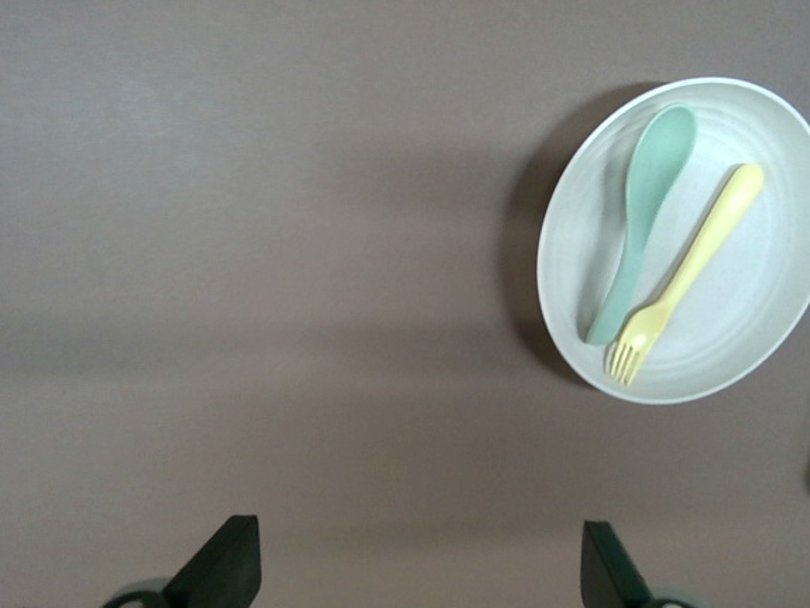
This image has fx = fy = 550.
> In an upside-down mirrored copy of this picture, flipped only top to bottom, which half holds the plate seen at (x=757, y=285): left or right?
right
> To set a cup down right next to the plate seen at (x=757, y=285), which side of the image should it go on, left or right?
right
